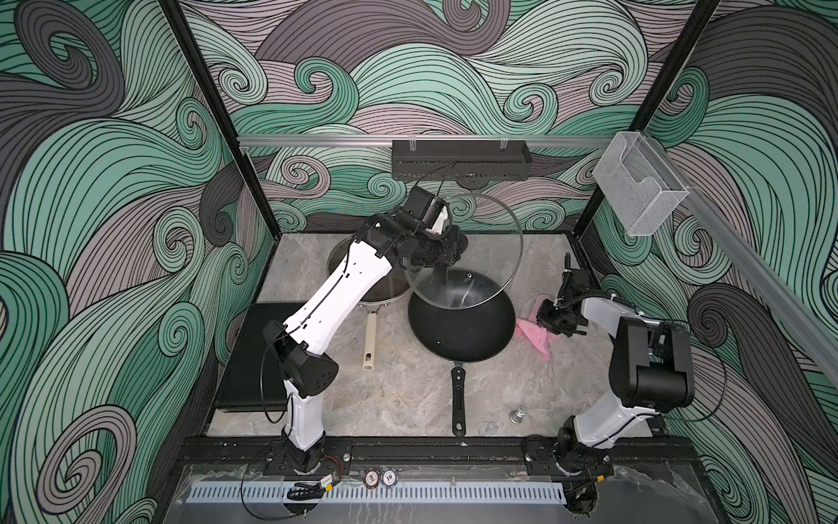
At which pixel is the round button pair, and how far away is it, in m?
(372, 476), 0.722 m
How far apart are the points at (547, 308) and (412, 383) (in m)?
0.43
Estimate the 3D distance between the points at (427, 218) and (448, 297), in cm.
40.7
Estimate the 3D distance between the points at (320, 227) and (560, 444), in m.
1.05
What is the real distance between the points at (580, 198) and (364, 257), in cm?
97.8
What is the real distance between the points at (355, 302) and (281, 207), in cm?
84.0
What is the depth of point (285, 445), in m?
0.66
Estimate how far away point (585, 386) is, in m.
0.86
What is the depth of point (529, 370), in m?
0.89
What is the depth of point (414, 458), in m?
0.76
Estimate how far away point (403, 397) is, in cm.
84.1
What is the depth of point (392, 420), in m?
0.81
